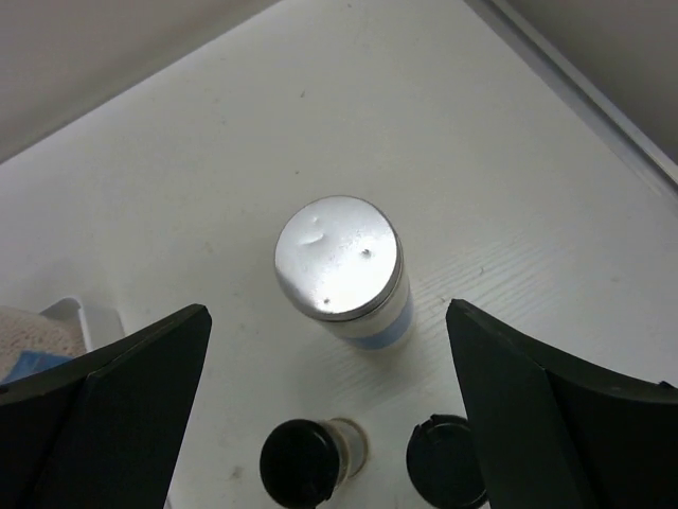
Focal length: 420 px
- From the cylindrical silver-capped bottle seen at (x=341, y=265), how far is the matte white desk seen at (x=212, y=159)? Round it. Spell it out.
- Twenty-eight centimetres
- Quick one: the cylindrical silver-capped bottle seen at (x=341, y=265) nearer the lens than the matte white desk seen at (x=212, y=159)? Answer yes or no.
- Yes
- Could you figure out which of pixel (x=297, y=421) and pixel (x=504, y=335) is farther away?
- Pixel (x=297, y=421)
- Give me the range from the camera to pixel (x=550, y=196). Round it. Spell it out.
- Thirty-three centimetres
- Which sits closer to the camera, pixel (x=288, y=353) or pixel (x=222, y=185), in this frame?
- Pixel (x=288, y=353)
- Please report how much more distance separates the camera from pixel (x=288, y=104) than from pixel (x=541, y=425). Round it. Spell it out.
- Thirty-four centimetres
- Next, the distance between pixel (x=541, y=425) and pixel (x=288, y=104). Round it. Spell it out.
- Forty centimetres
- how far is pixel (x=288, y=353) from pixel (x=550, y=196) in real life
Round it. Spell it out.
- Twenty-four centimetres
